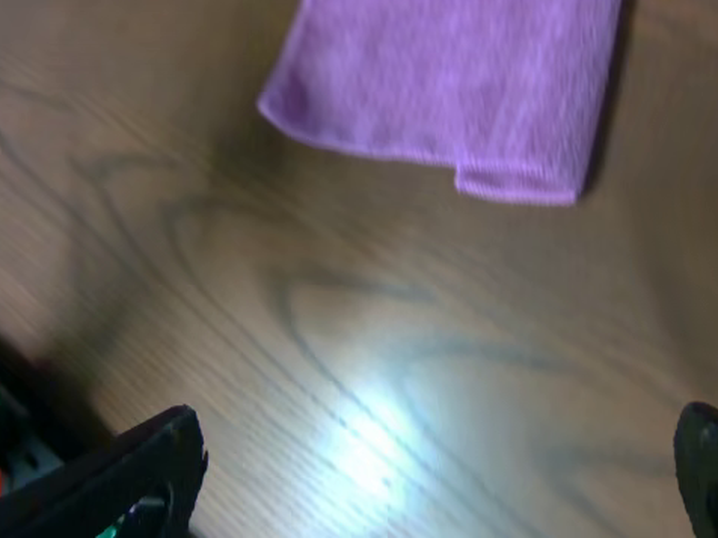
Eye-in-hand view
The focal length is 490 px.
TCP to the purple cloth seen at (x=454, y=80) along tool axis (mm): 240
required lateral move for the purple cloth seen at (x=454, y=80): right
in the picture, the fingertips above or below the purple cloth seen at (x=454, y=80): below
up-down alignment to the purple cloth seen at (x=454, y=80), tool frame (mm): up: 50
